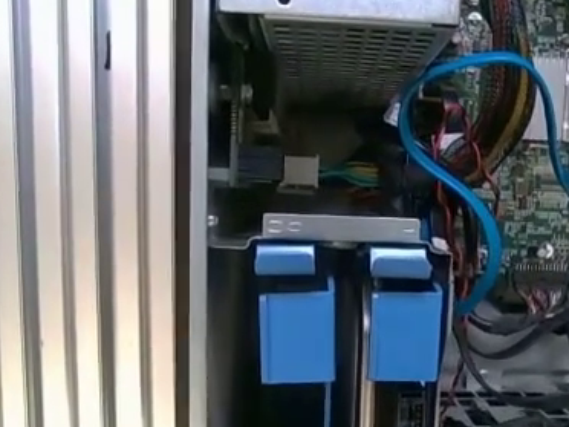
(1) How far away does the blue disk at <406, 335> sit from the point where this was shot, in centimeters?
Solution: 16.8 centimeters.
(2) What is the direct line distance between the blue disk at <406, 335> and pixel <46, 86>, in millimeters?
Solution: 243 millimeters.
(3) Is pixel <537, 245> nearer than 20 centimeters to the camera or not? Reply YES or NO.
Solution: NO.
